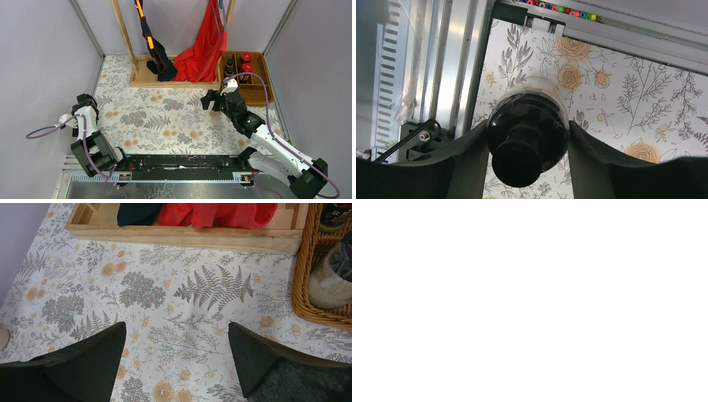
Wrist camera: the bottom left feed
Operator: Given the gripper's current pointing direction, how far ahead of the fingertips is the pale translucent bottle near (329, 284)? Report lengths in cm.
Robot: The approach depth from the fingertips to the pale translucent bottle near (329, 284) is about 8.0 cm.
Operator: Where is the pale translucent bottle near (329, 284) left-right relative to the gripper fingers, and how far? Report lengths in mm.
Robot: The left/right gap between the gripper fingers and the pale translucent bottle near (329, 284) measures 190 mm right.
